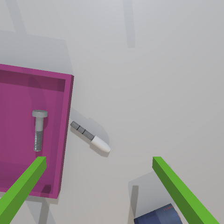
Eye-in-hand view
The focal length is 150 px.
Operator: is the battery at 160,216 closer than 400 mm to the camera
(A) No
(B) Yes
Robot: B
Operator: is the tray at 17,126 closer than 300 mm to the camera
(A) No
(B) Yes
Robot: B
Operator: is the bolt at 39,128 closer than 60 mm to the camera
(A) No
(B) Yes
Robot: A
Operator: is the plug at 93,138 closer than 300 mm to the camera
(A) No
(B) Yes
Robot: B
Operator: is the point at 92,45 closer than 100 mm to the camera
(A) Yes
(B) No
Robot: B
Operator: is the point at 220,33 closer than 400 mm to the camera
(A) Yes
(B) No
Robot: A
